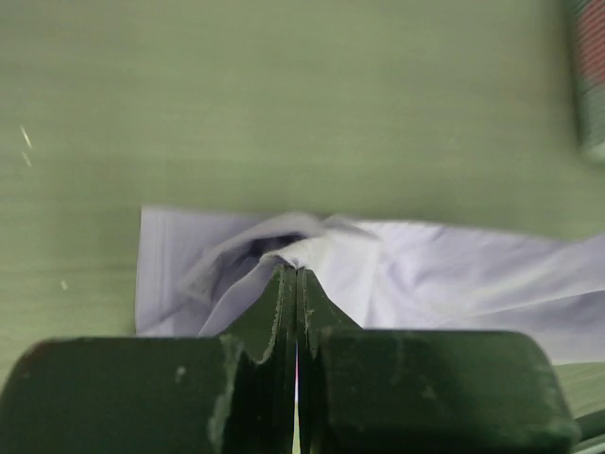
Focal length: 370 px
range the surface at (167, 148) to the surface at (155, 199)	4.6 centimetres
viewer distance to the surface at (167, 148)	32.1 centimetres
depth of the surface at (531, 50)	51.5 centimetres
estimated depth of the surface at (60, 113)	29.2 centimetres
camera depth of the surface at (457, 82)	45.7 centimetres
the surface at (146, 200) distance from lens	31.1 centimetres
